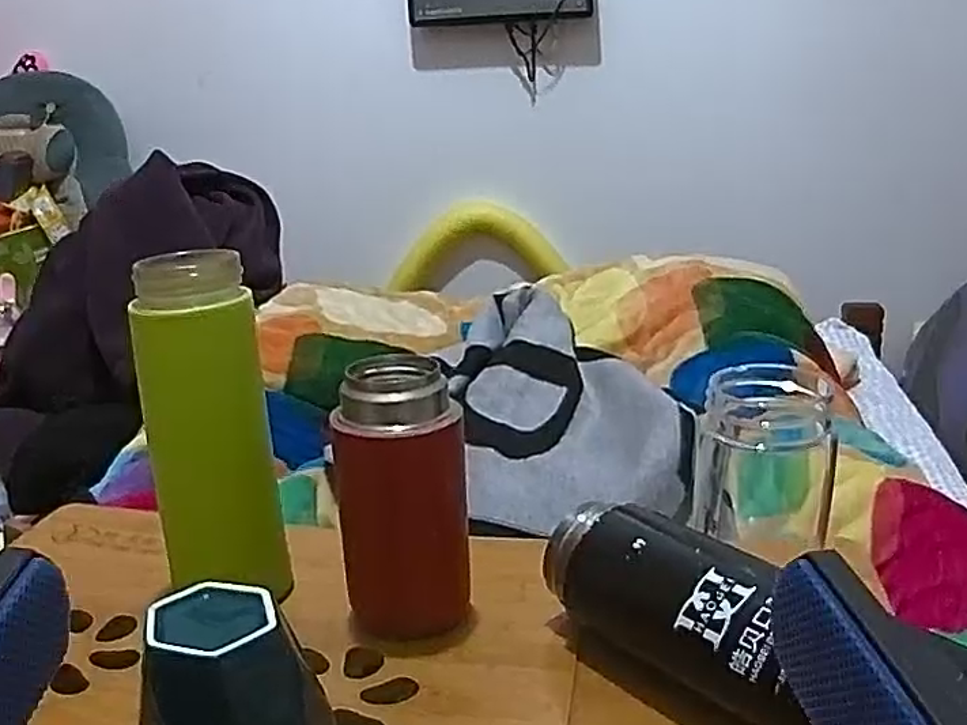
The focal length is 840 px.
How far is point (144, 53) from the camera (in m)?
1.971
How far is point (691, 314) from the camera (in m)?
1.011
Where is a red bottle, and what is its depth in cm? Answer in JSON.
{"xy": [397, 426], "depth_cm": 36.5}
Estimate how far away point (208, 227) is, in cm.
119.6
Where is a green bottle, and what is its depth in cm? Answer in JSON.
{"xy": [193, 321], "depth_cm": 37.8}
